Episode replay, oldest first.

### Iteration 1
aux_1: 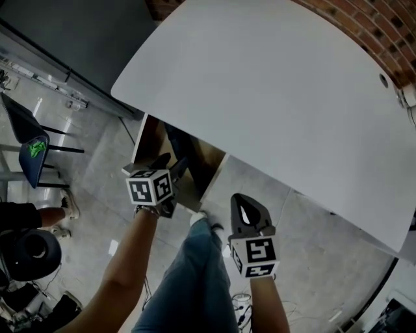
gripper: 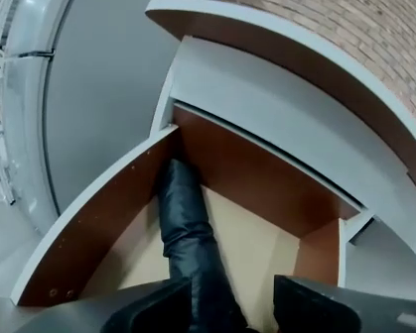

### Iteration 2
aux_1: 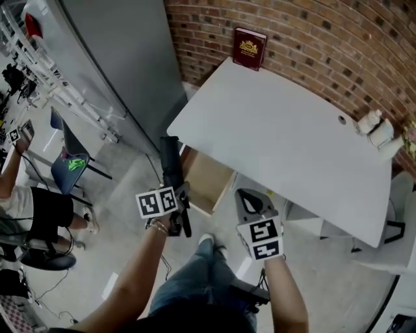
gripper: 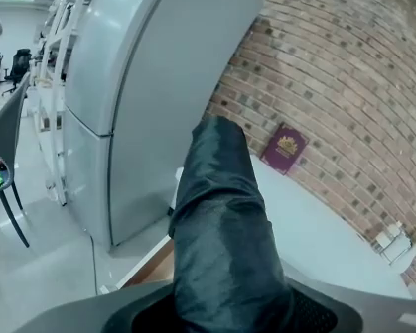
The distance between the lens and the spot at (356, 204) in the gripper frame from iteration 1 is 137mm.
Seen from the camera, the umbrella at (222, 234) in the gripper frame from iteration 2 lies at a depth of 76mm.
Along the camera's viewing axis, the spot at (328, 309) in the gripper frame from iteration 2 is 34mm out.
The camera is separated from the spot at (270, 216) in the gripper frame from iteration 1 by 235mm.
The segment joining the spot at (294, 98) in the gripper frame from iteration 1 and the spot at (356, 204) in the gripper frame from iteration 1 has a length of 159mm.
